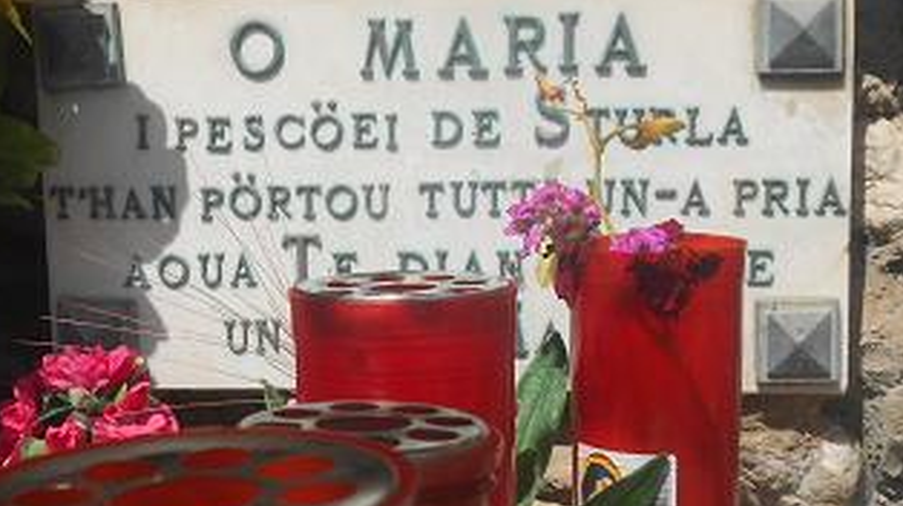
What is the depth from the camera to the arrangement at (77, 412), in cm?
59.5
